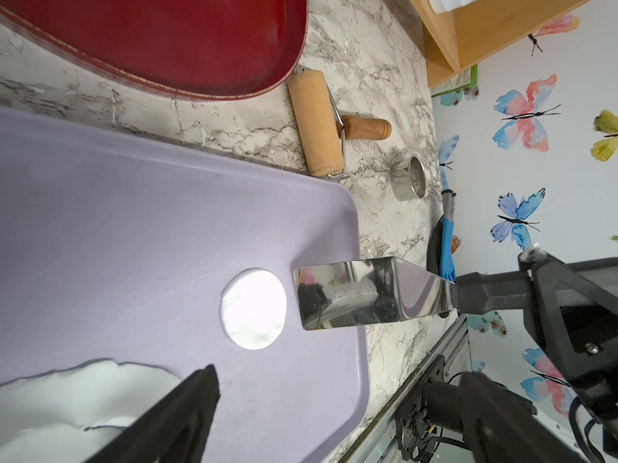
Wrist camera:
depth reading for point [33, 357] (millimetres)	147
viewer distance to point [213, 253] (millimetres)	214
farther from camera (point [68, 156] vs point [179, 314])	point [179, 314]
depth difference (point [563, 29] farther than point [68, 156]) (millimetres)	324
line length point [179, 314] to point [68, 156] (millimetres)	108
